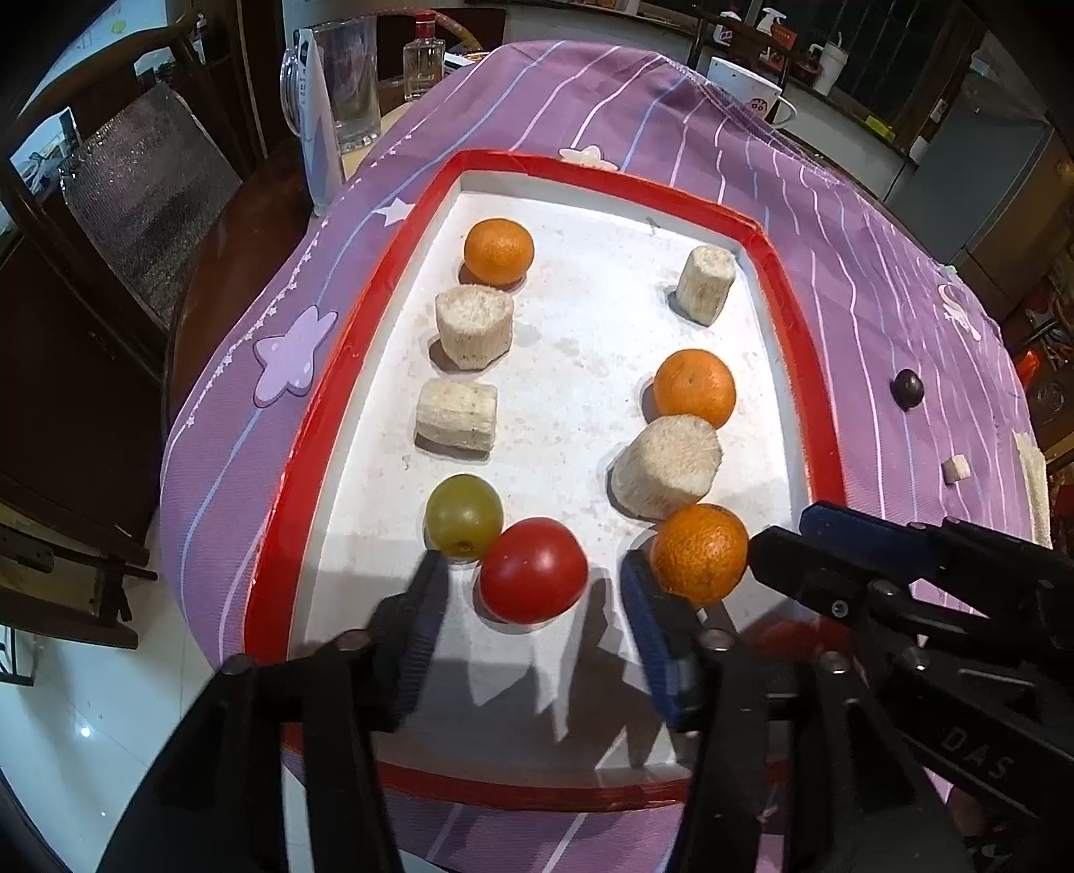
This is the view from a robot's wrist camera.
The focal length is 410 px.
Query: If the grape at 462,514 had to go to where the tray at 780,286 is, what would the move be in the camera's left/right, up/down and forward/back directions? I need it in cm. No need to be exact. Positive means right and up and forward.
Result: [16, 12, 7]
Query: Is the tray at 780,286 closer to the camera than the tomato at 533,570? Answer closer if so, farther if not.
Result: farther
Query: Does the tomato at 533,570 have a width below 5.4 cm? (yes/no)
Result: Yes.
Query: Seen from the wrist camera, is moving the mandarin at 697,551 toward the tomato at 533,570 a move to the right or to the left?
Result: left
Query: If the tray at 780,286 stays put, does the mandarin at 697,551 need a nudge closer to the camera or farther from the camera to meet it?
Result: farther
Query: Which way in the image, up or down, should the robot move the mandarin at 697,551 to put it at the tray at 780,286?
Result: up
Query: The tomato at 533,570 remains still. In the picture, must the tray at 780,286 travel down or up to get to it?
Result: down
